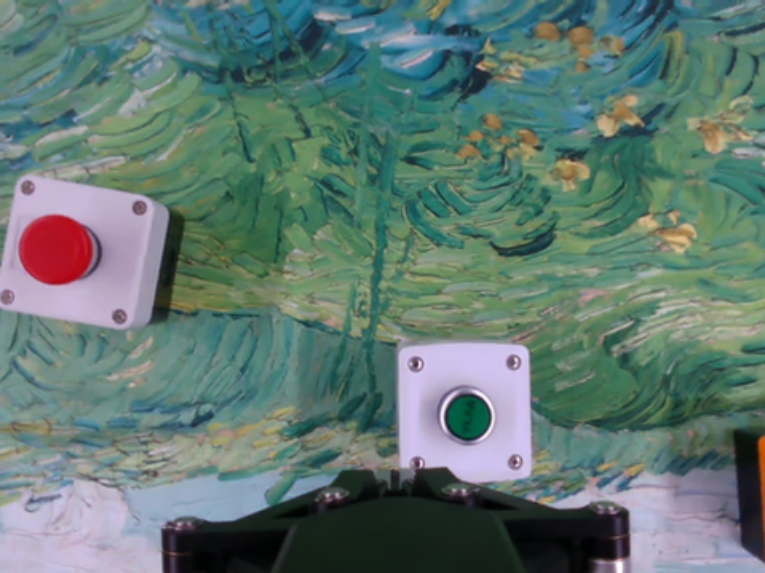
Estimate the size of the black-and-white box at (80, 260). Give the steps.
Real span ≈ 7.0 cm
Edge pixels: (70, 321), (94, 189)
Apparent span = √((94 - 70)² + (321 - 189)²) = 134 px
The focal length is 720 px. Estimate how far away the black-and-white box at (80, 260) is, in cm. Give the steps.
Depth = focal length · real span / apparent span = 720 · 7.0 / 134 = 37.6 cm
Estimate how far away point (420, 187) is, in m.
0.46
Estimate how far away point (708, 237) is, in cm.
46.3
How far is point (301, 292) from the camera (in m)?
0.45
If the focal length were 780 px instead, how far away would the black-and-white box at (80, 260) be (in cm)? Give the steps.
Depth = focal length · real span / apparent span = 780 · 7.0 / 134 = 40.7 cm
